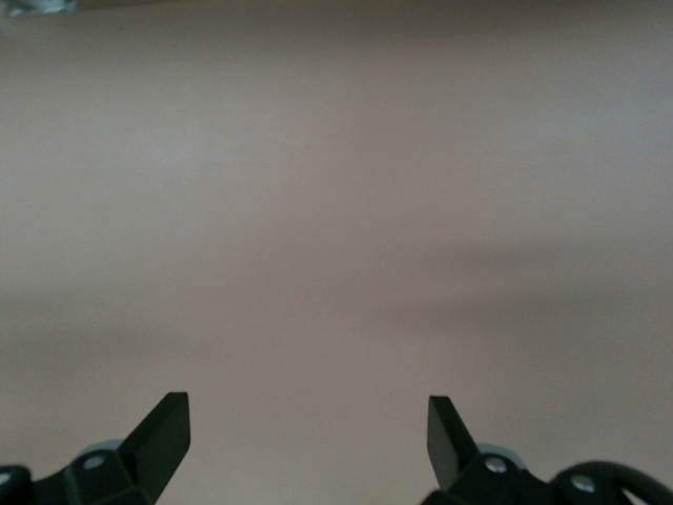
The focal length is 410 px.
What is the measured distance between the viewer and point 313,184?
582 millimetres

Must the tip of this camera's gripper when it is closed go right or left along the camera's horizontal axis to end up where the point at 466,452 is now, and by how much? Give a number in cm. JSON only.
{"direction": "right", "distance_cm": 4.6}

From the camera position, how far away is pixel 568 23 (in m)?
0.531

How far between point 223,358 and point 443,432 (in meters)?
0.562

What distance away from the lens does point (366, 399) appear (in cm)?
63.6

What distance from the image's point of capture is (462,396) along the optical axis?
2.061 feet

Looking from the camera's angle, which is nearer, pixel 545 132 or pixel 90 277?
pixel 545 132

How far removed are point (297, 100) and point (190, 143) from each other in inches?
6.44

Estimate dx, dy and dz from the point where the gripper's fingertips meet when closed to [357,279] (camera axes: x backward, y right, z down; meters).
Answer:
(-0.440, 0.037, -0.023)

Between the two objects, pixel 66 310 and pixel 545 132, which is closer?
pixel 545 132

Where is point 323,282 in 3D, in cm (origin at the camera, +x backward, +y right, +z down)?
(-60.6, -2.3, 4.2)

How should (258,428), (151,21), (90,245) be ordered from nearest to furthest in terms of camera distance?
(151,21) → (90,245) → (258,428)

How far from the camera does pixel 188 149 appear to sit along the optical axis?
1.901 feet

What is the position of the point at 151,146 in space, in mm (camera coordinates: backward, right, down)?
(-581, -268, -154)

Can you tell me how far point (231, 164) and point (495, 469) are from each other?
54.9cm

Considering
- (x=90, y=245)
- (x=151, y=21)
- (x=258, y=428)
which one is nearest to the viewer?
(x=151, y=21)

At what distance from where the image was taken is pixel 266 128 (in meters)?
0.570

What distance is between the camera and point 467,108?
555 mm

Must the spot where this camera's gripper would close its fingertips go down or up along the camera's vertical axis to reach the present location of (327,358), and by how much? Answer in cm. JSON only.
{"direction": "down", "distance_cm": 10.0}

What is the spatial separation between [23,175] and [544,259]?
0.774m

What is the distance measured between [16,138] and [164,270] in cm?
28.4

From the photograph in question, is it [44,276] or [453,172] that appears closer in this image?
[453,172]

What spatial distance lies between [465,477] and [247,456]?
65.3 centimetres

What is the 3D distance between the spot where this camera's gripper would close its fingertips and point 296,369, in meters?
0.487

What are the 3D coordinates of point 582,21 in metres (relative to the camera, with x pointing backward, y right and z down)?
(-0.530, 0.319, -0.306)

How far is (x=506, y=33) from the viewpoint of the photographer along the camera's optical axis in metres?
0.535

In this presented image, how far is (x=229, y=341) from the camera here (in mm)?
629
